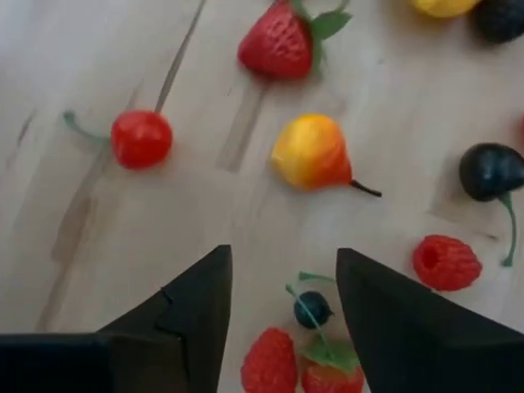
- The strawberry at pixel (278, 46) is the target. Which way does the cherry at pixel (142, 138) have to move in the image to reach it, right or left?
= right
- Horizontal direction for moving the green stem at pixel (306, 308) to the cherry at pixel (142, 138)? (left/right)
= left
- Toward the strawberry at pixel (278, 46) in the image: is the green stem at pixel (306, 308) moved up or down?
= up
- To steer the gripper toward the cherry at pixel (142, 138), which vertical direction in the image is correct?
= up
